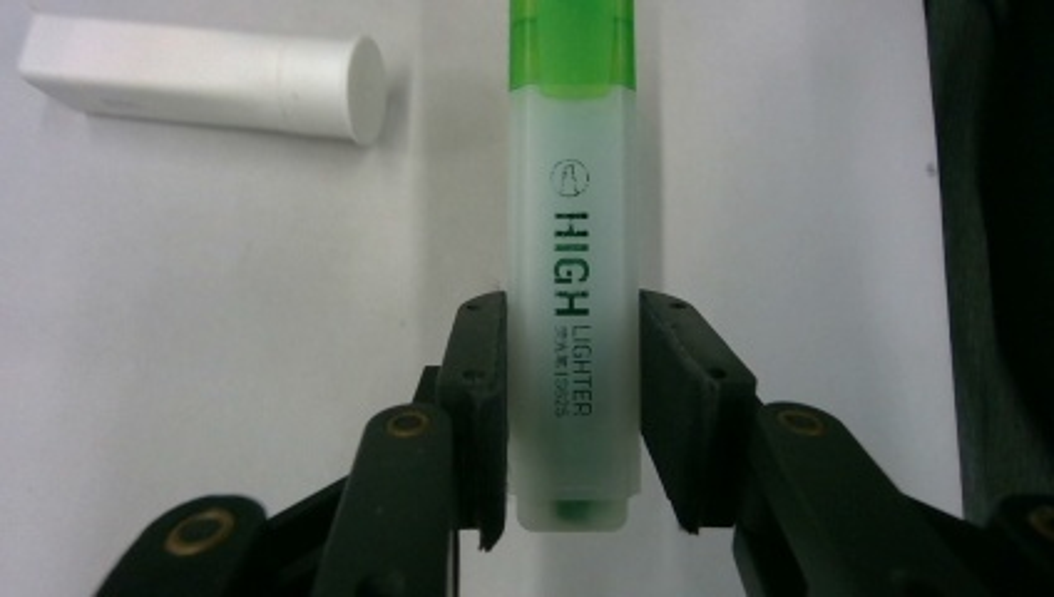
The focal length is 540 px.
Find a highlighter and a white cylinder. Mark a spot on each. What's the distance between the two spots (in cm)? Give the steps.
Highlighter: at (572, 75), depth ≈ 8.2 cm
White cylinder: at (297, 85), depth ≈ 13.2 cm
Gap across the image ≈ 6.6 cm
Depth gap = 13.2 − 8.2 = 5.0 cm
Total distance = √(gap across the image² + depth gap²) = √(6.6² + 5.0²) = 8.3 cm
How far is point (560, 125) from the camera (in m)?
0.082
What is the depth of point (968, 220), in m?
0.154
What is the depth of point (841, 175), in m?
0.149
